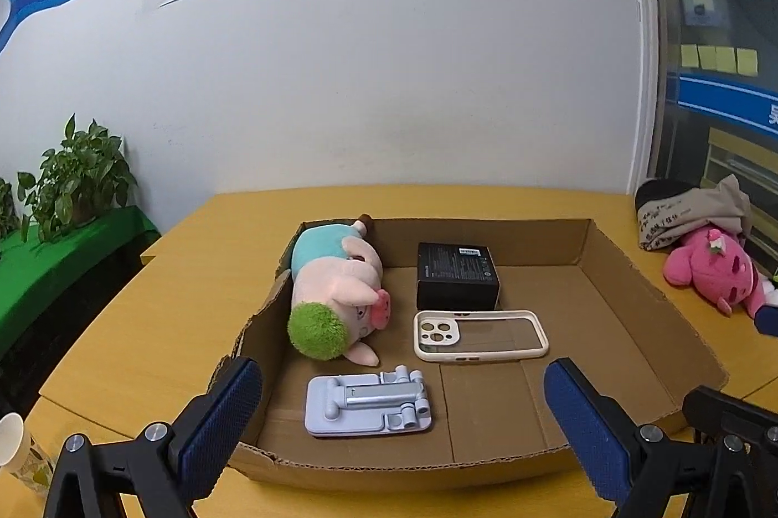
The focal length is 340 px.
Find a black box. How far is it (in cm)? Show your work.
Position in the image: (458, 273)
Endpoints: (417, 276), (498, 278)
Size in pixels = √((498 - 417)² + (278 - 276)²) = 81 px
True size ≈ 10.0 cm
Distance = focal length × true size / size in pixels = 340 × 10.0 / 81 = 42.0 cm
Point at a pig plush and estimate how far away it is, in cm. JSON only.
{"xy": [337, 293], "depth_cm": 30.7}
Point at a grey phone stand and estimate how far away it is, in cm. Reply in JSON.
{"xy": [367, 401], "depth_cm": 26.9}
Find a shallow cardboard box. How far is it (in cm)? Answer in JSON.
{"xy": [658, 310], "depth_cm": 30.9}
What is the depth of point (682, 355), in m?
0.26
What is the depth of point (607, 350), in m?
0.34
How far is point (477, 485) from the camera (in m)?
0.22
